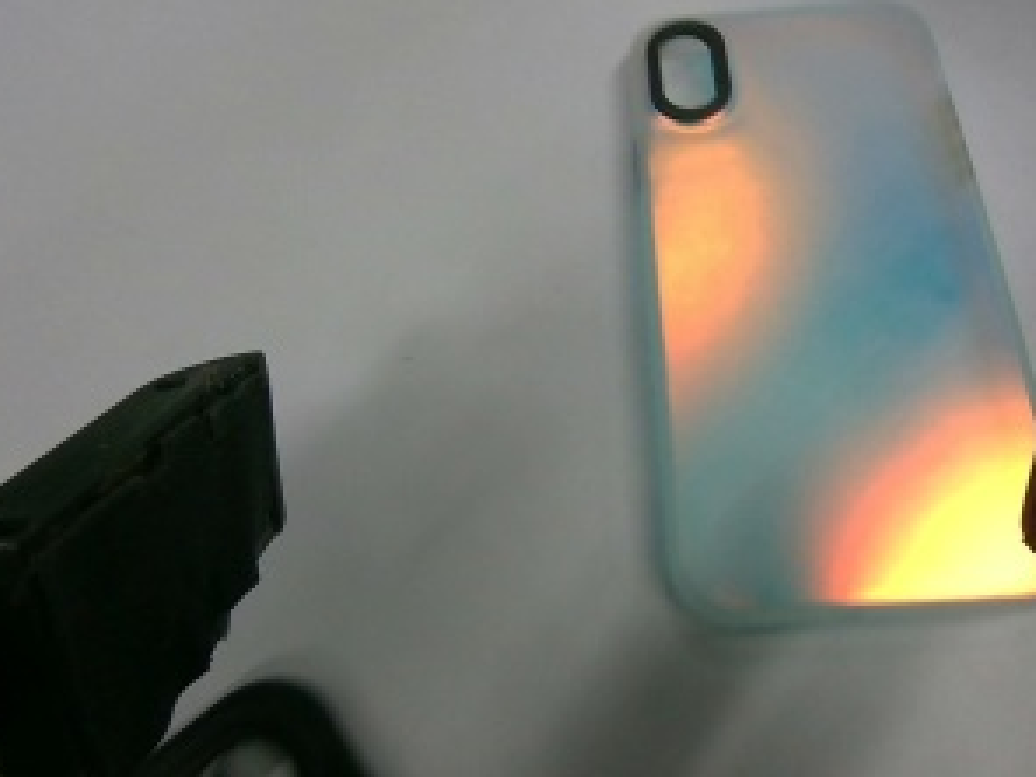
For my lab report, what is the width of the iridescent phone case at (841, 365)? (Unit: cm) Use a full sentence. Answer: The iridescent phone case at (841, 365) is approximately 8.1 cm in width.
